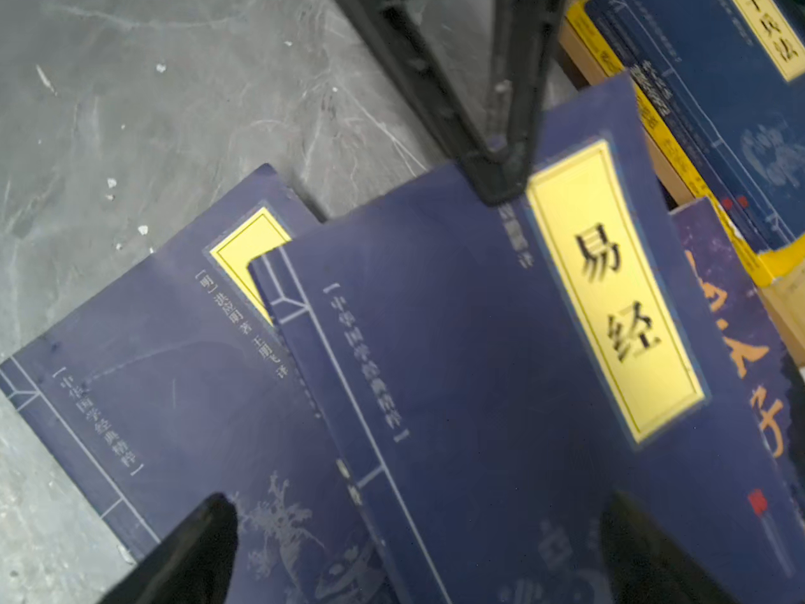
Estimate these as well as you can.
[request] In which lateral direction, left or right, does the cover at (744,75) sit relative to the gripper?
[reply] Right, no doubt.
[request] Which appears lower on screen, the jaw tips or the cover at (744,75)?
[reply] In the camera image, the jaw tips appear lower than the cover at (744,75).
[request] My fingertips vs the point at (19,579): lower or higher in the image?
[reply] The fingertips are higher in the image.
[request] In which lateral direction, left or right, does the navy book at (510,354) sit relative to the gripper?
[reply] Right, no doubt.
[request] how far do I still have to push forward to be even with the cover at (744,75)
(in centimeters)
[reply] 21.4 centimeters more.
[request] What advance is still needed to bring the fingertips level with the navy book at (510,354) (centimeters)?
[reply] 4.9 centimeters along the approach axis.
